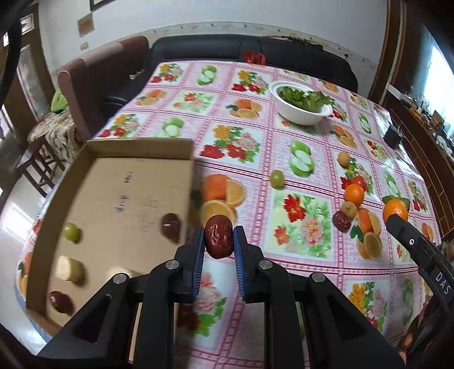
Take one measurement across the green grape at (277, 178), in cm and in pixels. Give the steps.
True size ≈ 2.6 cm
Opposite edges: (277, 169), (277, 188)
Size in pixels = 188 - 169 = 19 px
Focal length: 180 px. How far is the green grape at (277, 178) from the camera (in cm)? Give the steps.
Distance = focal length × true size / size in pixels = 180 × 2.6 / 19 = 24.6 cm
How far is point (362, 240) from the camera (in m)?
0.184
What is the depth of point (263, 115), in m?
0.349
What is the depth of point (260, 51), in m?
1.030
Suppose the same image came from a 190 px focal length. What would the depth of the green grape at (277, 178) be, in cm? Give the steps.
Distance = focal length × true size / size in pixels = 190 × 2.6 / 19 = 26.0 cm
